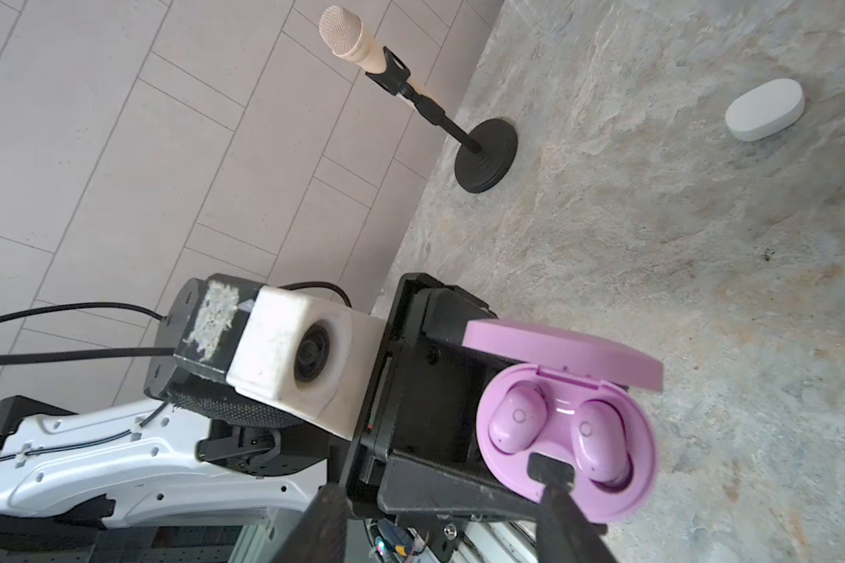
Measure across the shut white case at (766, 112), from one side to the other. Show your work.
Actual size ~ 4.5 cm
Edge pixels: (754, 87), (777, 133)
Apparent size = sqrt((777 - 754)**2 + (133 - 87)**2) = 51 px
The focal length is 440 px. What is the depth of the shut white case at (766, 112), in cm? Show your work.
Depth = focal length * actual size / apparent size = 440 * 4.5 / 51 = 38.8 cm
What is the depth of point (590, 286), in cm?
50.0
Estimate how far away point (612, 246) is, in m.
0.497
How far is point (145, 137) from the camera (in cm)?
60.9
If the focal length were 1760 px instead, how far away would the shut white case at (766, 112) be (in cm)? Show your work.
Depth = focal length * actual size / apparent size = 1760 * 4.5 / 51 = 155.3 cm
